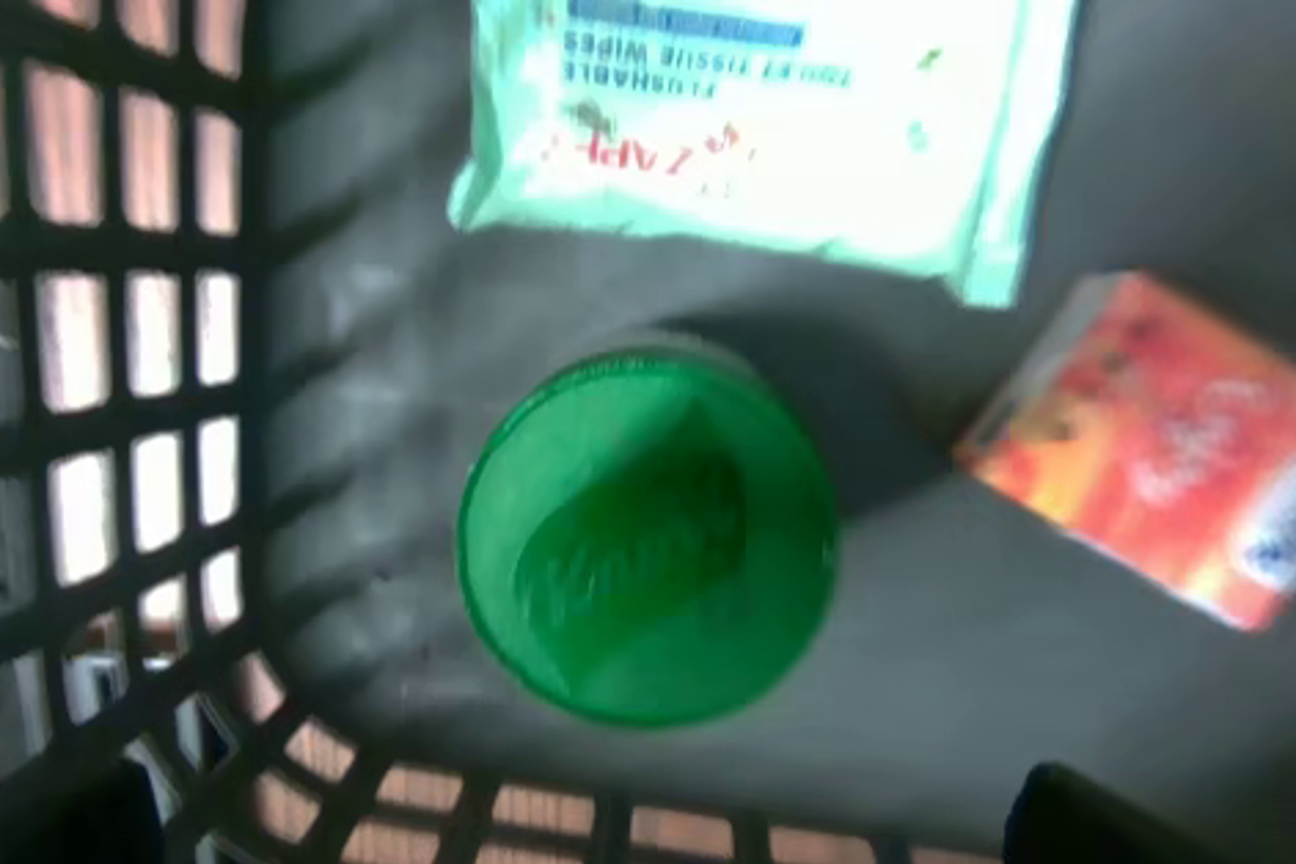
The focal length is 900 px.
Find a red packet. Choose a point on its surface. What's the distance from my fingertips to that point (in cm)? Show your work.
Where the fingertips would meet: pixel (567, 812), depth ≈ 9.5 cm
Red packet: pixel (1165, 438), depth ≈ 18.9 cm
Forward = object depth - fingertip depth = 18.9 - 9.5 = 9.4 cm
Right of the fingertips ≈ 12.6 cm
Down from the fingertips ≈ -4.6 cm
Straight-line distance = √(forward² + right² + down²) = √(9.4² + 12.6² + (-4.6)²) = 16.4 cm
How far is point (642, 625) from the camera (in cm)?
15.0
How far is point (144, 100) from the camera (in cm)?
17.9
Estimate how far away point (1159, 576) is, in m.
0.199
